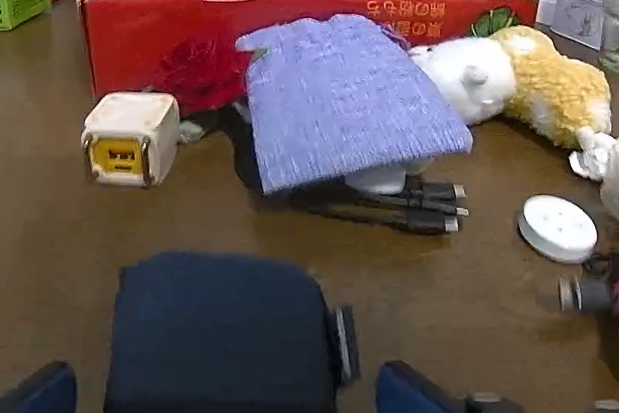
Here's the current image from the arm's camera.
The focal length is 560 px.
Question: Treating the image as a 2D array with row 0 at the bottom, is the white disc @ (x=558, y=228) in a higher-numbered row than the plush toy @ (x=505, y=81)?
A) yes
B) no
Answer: B

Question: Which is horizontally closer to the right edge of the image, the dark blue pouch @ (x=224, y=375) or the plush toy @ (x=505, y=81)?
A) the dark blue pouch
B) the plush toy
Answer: B

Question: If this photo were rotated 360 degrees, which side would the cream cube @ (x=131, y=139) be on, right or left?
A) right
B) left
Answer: B

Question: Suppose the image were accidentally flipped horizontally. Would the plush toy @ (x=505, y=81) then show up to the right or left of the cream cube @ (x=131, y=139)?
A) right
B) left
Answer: B

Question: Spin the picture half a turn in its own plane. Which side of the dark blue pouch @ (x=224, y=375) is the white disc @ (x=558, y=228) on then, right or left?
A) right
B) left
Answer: B

